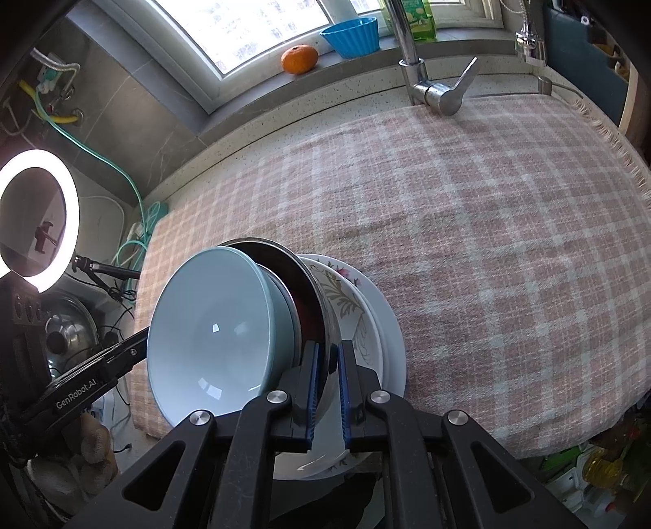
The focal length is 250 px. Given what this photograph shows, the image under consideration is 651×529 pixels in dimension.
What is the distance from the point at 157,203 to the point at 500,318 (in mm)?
736

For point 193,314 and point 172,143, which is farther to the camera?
point 172,143

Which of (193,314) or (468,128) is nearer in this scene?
(193,314)

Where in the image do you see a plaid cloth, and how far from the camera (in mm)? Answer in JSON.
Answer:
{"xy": [468, 244], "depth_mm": 199}

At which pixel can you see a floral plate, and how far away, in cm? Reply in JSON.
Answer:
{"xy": [346, 293], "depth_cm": 18.2}

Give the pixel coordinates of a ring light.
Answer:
(36, 216)

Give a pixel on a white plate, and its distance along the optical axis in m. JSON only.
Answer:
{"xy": [390, 326], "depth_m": 0.176}

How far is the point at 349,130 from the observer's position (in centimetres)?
31.3

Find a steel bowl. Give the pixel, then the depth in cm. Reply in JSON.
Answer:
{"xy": [313, 297], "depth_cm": 13.1}

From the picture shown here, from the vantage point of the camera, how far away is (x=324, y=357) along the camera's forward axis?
11.7 cm

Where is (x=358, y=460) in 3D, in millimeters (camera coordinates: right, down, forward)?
(23, 129, 150)

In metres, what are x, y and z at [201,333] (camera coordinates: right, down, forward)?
(-0.082, 0.033, 0.147)

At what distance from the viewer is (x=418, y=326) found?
19.4 centimetres

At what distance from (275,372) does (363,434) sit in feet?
0.15

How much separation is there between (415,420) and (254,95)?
1.920 ft

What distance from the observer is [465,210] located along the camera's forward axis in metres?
0.21

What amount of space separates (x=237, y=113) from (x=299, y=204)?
32.5 centimetres

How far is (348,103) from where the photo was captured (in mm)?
399

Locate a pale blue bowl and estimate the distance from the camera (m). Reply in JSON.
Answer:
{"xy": [215, 330], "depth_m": 0.145}

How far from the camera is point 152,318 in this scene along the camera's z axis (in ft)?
0.47

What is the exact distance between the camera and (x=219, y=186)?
0.40 meters

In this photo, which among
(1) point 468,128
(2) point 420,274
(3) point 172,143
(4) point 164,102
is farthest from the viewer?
(3) point 172,143

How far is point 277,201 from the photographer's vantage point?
1.019ft
